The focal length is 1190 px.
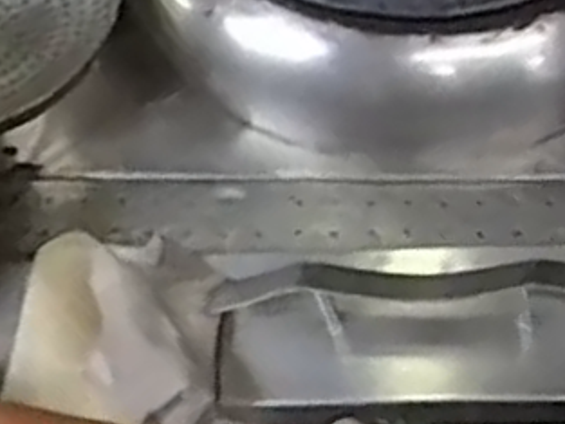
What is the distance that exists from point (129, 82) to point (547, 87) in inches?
12.50

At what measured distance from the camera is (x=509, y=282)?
0.69 metres

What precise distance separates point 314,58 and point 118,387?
27.8cm

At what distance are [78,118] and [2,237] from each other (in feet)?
0.42

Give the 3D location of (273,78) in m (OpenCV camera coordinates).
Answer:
(-0.006, -0.096, 0.871)

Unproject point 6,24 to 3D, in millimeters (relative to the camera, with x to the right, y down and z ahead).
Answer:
(-203, -140, 936)

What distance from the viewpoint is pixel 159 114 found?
930 mm

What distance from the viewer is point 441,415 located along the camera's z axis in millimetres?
709

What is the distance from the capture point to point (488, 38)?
2.598 feet

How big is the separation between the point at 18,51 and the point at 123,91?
79 mm

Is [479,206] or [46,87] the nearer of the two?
[479,206]

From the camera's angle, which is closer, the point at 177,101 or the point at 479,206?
the point at 479,206

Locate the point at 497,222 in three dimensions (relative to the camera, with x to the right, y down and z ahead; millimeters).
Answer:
(147, 7, 810)

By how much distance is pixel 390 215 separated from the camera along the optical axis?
831 mm

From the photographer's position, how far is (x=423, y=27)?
2.635 feet

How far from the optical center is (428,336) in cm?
71.8

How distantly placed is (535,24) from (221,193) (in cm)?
25.1

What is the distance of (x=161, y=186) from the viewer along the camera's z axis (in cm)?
86.7

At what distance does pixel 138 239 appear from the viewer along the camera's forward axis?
0.84m

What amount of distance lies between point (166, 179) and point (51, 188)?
93 mm
